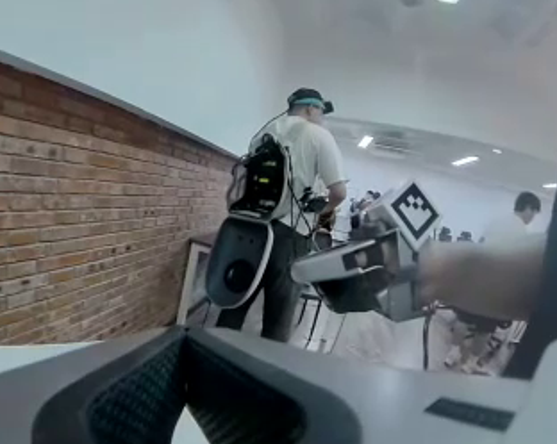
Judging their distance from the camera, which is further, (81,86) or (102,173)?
(102,173)

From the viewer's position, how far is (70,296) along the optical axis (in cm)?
86.4

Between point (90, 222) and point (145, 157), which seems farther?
point (145, 157)

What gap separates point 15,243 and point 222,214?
191.0 centimetres

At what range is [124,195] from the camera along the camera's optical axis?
1075 millimetres

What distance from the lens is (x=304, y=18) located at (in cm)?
268.6

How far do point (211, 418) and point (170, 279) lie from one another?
1.801 metres

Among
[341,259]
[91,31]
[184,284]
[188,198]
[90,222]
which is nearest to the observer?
[341,259]

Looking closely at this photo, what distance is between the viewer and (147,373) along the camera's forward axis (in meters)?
0.077

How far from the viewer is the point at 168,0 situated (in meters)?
0.861

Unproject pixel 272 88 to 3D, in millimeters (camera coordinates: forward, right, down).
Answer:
(2768, -3, -1430)

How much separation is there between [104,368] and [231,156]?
7.154ft

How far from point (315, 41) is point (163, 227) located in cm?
279.3

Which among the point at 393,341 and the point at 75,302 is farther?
the point at 393,341

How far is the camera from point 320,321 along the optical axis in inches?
104.64

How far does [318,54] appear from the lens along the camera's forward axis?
2.920 meters

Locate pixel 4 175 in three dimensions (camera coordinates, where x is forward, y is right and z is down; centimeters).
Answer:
(49.6, -76.8, -12.6)

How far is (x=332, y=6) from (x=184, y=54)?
7.306 feet

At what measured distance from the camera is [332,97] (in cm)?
303.0

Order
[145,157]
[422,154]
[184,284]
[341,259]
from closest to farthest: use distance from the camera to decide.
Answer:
[341,259] < [145,157] < [184,284] < [422,154]

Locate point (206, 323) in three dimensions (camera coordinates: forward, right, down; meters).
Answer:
(2.206, -0.576, 0.887)

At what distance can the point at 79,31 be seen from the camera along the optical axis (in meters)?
0.511

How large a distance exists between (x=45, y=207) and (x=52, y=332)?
1.796 feet
